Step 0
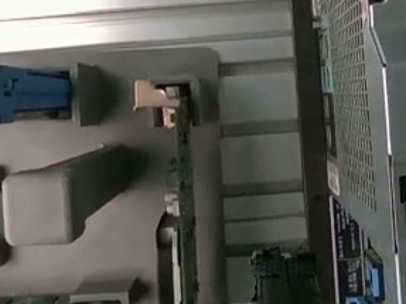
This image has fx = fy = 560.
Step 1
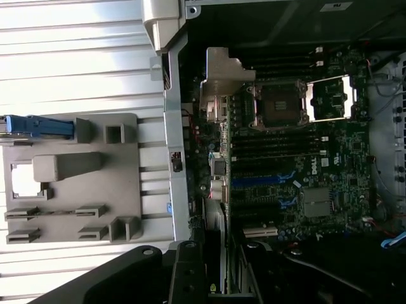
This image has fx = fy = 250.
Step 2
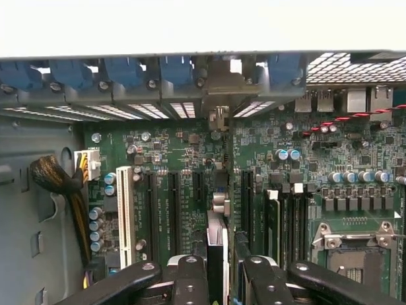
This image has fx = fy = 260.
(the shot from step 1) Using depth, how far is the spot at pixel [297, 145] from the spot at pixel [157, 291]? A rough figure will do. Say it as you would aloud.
Fourteen inches

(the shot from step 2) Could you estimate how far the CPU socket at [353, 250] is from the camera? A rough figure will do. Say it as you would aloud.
Nine inches

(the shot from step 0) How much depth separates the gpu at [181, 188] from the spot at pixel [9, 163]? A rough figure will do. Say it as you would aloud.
Three inches

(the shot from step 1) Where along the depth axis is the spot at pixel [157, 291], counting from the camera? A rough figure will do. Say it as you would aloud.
Four inches

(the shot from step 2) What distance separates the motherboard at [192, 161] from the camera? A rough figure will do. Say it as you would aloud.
Nine inches

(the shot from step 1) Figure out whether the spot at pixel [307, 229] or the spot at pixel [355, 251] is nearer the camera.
The spot at pixel [355, 251]

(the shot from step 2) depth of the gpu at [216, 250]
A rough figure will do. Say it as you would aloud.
Five inches

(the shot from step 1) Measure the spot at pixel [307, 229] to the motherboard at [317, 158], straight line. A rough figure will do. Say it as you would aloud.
Five inches

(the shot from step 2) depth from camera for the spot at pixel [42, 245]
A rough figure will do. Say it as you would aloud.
Seven inches

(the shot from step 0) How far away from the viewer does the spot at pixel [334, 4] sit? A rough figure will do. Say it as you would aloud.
Eleven inches

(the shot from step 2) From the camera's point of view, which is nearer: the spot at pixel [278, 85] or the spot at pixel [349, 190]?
The spot at pixel [278, 85]

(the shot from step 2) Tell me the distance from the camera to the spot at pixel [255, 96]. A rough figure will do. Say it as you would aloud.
Five inches

